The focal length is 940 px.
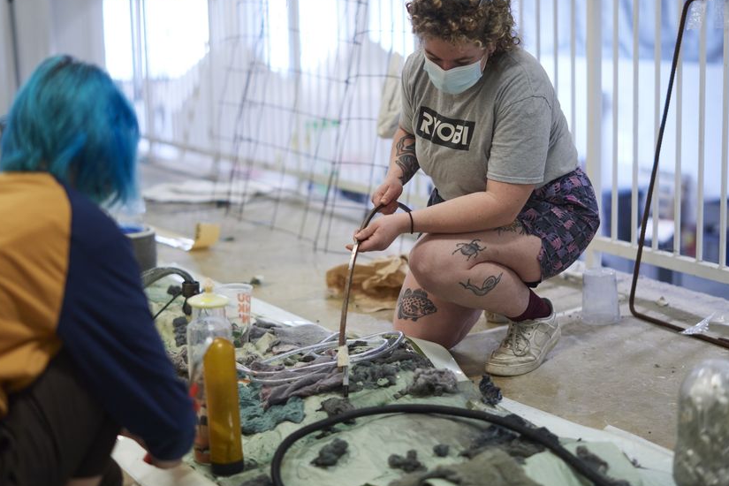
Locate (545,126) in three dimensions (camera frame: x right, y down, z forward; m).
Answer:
(0.45, -0.29, 2.30)

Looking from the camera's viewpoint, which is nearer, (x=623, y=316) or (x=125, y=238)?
(x=125, y=238)

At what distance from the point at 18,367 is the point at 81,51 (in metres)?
6.32

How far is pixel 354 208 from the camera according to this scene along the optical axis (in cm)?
457

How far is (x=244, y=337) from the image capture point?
2652mm

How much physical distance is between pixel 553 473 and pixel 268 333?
111 centimetres

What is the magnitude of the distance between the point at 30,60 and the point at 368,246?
5.78 metres

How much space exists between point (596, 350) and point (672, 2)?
4.01 metres

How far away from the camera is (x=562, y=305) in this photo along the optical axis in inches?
124

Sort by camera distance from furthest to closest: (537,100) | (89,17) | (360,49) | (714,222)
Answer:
(89,17) → (714,222) → (360,49) → (537,100)

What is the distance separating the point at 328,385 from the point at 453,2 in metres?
0.95

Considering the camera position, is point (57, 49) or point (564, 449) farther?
point (57, 49)

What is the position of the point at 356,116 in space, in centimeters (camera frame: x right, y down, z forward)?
(-4, -61, 449)

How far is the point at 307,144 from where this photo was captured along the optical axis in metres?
4.92

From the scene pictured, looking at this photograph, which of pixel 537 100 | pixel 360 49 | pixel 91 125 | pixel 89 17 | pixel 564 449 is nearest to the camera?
pixel 91 125

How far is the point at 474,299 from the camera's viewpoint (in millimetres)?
2427

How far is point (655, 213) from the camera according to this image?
3.13m

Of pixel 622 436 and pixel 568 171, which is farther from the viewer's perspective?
pixel 568 171

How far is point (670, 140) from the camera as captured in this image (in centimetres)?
556

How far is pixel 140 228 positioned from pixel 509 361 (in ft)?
5.14

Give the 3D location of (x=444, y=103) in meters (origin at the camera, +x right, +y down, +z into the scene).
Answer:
(0.21, -0.36, 2.44)

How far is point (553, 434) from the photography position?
195 cm

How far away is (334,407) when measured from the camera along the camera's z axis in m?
2.12
